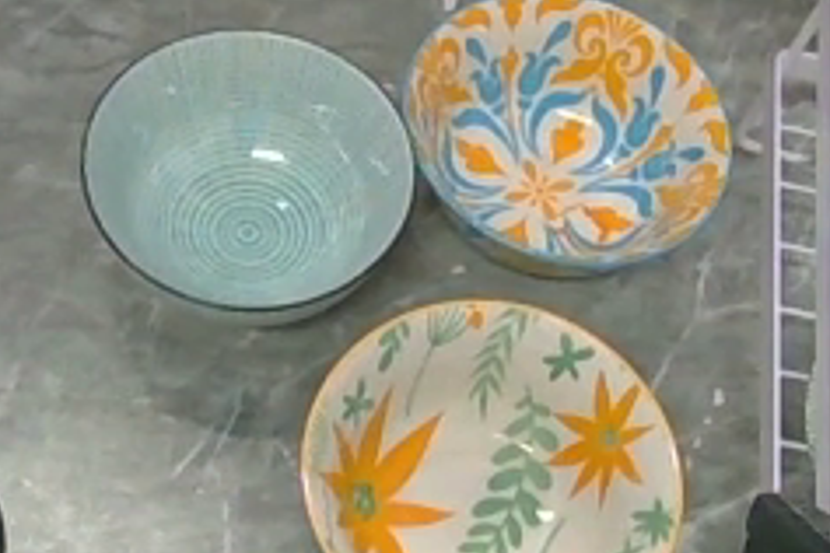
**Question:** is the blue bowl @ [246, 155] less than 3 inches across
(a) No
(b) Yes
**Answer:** (a) No

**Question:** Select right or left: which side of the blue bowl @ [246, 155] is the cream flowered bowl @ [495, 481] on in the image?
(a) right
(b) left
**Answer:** (a) right

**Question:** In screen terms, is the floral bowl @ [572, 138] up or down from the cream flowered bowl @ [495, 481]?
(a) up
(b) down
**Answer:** (a) up

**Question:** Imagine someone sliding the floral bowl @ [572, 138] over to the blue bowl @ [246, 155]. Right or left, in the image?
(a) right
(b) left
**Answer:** (b) left

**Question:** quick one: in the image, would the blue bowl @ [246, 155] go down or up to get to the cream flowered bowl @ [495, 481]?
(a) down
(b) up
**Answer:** (a) down

